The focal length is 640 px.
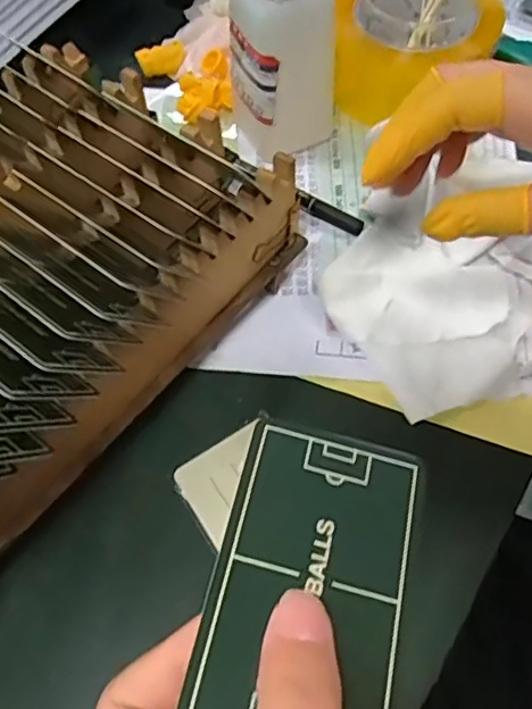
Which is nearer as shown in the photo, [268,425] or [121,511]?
[268,425]

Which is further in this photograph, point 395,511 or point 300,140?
point 300,140

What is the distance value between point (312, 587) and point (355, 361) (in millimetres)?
176

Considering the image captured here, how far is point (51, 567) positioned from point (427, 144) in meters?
0.248

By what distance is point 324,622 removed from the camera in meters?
0.164

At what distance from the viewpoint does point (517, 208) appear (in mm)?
244

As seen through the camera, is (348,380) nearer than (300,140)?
Yes

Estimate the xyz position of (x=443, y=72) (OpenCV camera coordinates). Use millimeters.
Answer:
(73, -116, 255)

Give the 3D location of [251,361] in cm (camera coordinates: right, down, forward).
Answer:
(-0.7, 0.4, 34.2)

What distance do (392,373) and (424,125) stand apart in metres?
0.131

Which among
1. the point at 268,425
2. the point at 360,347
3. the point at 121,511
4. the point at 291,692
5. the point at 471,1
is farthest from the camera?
the point at 471,1

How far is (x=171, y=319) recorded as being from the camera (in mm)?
321

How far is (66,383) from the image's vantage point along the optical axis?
1.002ft

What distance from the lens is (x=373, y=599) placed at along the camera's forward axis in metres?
0.176

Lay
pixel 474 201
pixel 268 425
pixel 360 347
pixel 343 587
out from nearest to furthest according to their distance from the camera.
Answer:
pixel 343 587 < pixel 268 425 < pixel 474 201 < pixel 360 347

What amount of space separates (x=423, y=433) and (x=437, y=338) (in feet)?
0.173

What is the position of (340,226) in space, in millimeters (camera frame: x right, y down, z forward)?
(45, -78, 384)

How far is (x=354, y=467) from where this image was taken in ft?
0.634

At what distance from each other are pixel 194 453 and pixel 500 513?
0.149m

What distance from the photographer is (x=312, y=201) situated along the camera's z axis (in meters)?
0.387

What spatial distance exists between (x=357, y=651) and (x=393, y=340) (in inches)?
7.53

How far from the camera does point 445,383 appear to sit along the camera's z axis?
33.0 cm

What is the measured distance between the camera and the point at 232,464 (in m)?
0.314
